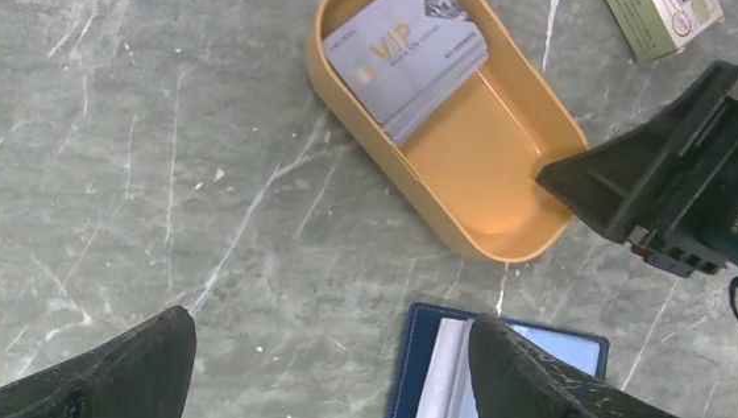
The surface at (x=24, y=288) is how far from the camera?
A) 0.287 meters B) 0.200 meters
A
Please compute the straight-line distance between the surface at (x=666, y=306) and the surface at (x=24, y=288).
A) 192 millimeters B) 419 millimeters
B
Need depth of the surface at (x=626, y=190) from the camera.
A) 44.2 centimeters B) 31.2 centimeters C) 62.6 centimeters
B
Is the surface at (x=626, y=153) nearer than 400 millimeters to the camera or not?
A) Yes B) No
A
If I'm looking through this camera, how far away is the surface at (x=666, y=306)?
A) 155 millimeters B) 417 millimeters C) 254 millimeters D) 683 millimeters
B
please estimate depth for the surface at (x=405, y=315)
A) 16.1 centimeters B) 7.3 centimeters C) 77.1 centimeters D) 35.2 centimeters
D
